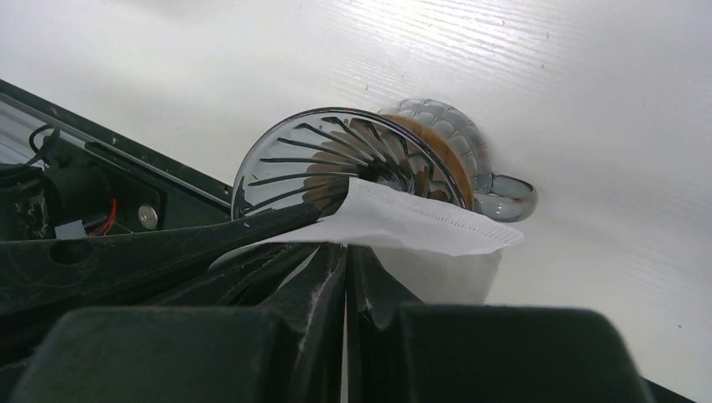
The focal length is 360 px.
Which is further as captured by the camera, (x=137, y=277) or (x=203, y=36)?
(x=203, y=36)

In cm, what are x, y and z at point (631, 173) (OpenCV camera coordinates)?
(19.0, -1.8, 24.4)

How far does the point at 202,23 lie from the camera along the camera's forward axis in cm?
34.0

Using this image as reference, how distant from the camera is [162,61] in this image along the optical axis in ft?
1.21

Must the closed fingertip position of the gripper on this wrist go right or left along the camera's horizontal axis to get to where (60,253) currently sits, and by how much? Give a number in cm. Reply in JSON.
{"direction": "left", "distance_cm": 7.4}

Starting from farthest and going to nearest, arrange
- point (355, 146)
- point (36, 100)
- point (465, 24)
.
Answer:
point (36, 100) → point (465, 24) → point (355, 146)

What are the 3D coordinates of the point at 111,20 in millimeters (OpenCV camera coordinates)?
(-257, -191, 381)

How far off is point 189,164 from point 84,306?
32.8 cm

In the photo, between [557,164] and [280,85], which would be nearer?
[557,164]

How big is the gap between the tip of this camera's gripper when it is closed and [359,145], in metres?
0.04

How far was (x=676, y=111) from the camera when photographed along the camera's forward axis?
0.23 m

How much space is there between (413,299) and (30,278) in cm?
9.3

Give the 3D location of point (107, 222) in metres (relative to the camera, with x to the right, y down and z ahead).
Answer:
(-0.305, 0.027, 0.445)

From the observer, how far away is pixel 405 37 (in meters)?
0.28

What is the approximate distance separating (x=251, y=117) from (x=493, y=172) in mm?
224

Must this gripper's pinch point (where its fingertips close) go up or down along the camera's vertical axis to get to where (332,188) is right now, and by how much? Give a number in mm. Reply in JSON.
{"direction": "up", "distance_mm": 24}

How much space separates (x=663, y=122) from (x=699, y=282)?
11.4cm

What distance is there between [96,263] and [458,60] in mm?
254

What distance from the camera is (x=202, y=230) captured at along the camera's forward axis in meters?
0.12

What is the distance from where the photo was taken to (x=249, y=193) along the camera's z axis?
0.17 meters

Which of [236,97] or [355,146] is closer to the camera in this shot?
[355,146]

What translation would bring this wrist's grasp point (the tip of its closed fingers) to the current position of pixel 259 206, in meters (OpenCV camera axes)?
(-0.042, -0.015, 0.024)

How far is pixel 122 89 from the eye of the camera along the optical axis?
40.1 cm

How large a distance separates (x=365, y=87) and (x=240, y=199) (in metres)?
0.17

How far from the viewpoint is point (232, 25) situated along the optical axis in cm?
32.8

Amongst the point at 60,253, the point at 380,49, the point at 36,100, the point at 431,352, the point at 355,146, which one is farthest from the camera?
the point at 36,100

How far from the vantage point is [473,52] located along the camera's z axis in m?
0.26
